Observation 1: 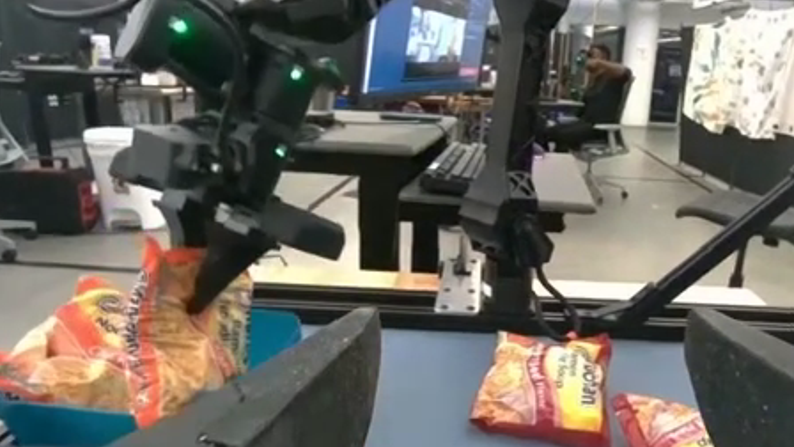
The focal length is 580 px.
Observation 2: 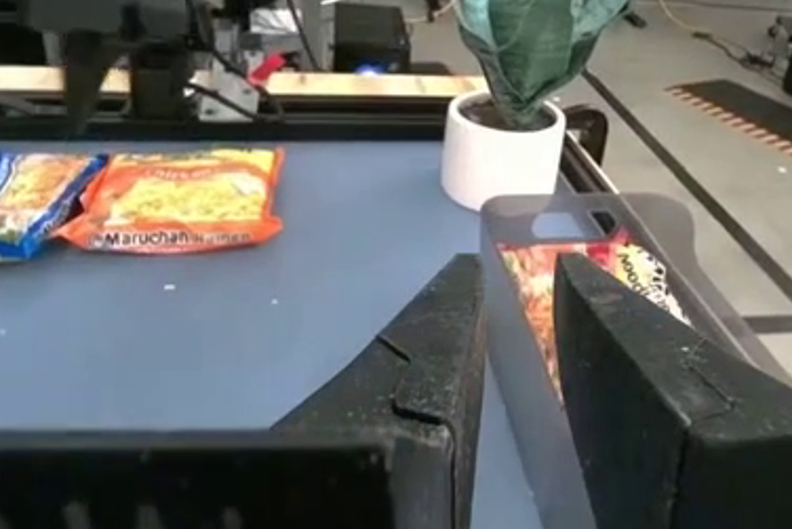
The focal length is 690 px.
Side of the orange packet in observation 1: right.
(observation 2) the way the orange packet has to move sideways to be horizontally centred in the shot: right.
